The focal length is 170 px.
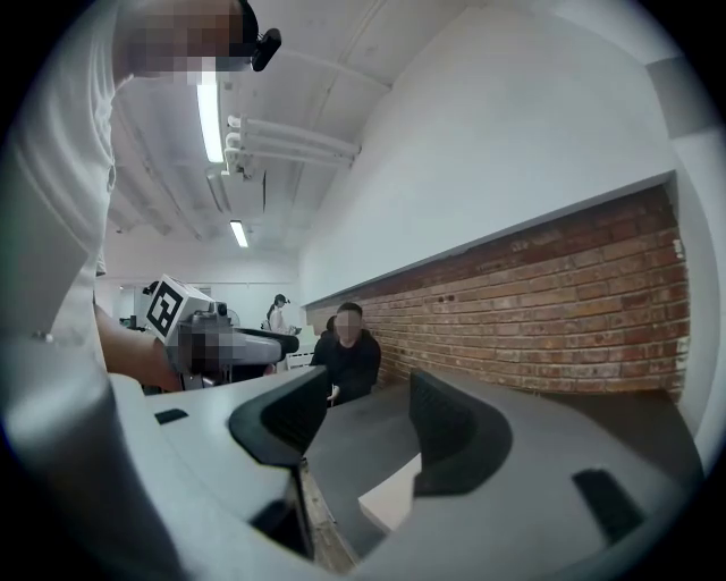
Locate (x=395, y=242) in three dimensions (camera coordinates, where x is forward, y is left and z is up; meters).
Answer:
(1.118, -0.182, 0.285)

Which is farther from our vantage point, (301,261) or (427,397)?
(301,261)

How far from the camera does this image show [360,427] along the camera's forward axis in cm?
52.8

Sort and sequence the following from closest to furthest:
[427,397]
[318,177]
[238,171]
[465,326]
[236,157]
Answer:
[427,397] → [465,326] → [236,157] → [238,171] → [318,177]

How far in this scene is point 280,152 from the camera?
141.7cm

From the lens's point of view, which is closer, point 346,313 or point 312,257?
point 346,313

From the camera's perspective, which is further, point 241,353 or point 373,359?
point 373,359

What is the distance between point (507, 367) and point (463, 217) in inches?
28.39

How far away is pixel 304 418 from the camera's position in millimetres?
68

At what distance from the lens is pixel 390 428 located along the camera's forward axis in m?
0.505

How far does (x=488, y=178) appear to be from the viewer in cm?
56.5

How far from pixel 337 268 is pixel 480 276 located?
1607mm

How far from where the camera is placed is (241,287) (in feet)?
13.325

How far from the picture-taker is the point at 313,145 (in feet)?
4.772

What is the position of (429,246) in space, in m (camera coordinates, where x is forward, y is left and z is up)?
(0.871, -0.327, 0.203)

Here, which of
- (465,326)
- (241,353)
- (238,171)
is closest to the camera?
(241,353)

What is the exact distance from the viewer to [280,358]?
0.159m

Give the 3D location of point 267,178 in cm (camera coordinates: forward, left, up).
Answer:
(215.5, 155.6, 163.3)

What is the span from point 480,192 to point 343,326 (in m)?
1.067

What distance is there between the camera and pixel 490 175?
55.4cm

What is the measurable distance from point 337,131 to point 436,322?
2.269m

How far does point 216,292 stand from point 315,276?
3251mm

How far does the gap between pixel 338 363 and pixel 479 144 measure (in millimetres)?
1497
